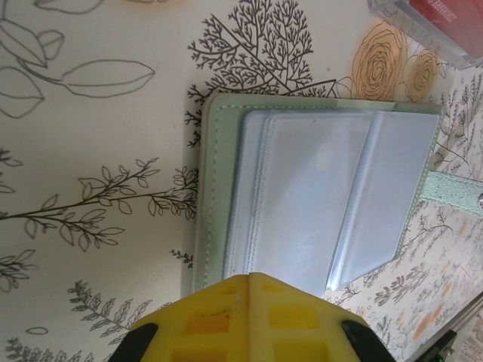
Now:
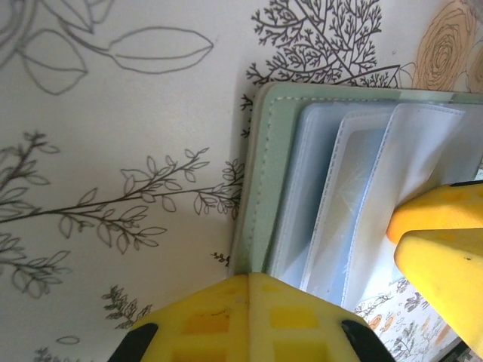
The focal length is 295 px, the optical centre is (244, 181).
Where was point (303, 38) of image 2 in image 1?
[238, 61]
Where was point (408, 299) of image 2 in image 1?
[377, 294]
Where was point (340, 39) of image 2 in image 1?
[274, 60]
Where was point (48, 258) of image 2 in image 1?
[16, 256]
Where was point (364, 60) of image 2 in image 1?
[300, 77]
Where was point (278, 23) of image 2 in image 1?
[213, 51]
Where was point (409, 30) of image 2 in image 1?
[340, 49]
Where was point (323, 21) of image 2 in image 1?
[255, 46]
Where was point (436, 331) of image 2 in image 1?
[413, 325]
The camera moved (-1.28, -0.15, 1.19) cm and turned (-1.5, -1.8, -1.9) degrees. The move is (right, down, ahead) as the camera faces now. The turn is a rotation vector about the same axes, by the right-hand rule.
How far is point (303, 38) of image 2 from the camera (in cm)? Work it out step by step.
Same point in image 1: (238, 61)
Lens distortion: small
Without the rotation = (238, 61) rotated by (1.5, 1.8, 1.9) degrees = (251, 52)
Disparity in x = 251 - 303 = -52 px
Pixels from centre = 251 - 244 = 7 px
Depth = (focal length × move right - pixels from centre × move ahead) / disparity = (295 × (-1.28) - 7 × 1.19) / (-52) = (-377.6 - 8.33) / (-52) = -385.93 / (-52) = 7.4 cm
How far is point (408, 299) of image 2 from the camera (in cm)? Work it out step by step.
Same point in image 1: (377, 294)
Lens distortion: small
Without the rotation = (377, 294) rotated by (1.5, 1.8, 1.9) degrees = (383, 291)
Disparity in x = 383 - 408 = -25 px
Pixels from centre = 383 - 244 = 139 px
Depth = (focal length × move right - pixels from centre × move ahead) / disparity = (295 × (-1.28) - 139 × 1.19) / (-25) = (-377.6 - 165.41) / (-25) = -543.01 / (-25) = 21.7 cm
